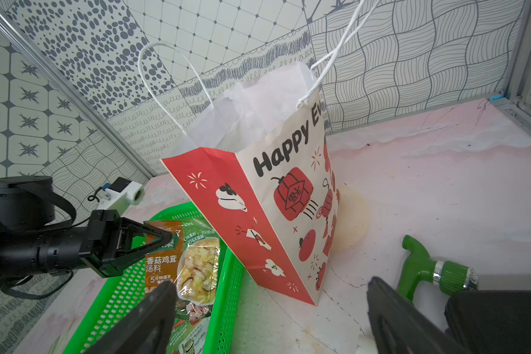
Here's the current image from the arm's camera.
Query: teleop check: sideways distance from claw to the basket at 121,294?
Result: 27.8 centimeters to the left.
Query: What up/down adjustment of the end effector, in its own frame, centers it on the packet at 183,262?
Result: You'd move 18.1 centimeters down.
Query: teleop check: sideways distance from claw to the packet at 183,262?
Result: 14.1 centimeters to the left.
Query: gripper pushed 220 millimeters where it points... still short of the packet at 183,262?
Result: No.
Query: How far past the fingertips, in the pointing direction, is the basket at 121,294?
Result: Close to 17.9 centimeters.
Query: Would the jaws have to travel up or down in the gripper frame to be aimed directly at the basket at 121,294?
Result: It's down in the gripper's frame.
